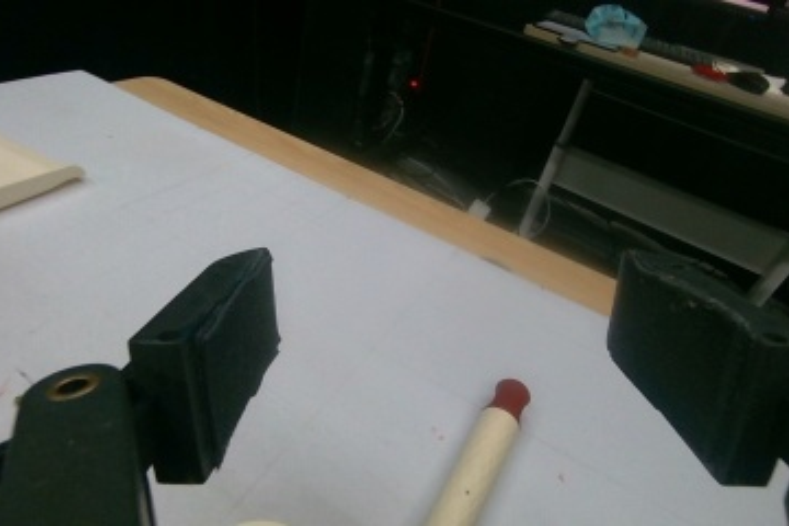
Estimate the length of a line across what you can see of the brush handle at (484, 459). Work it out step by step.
Physical size ≈ 2.1 cm
Endpoints: (463, 448), (500, 467)
Size in pixels = √((500 − 463)² + (467 − 448)²) = 42 px
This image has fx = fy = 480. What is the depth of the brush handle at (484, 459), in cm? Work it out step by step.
Depth = focal length × physical size / size in pixels = 480 × 2.1 / 42 = 24.0 cm
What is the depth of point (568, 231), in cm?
187.1
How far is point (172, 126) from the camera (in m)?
0.507
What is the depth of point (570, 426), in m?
0.298
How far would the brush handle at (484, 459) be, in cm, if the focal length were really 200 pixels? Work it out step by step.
Depth = focal length × physical size / size in pixels = 200 × 2.1 / 42 = 10.0 cm
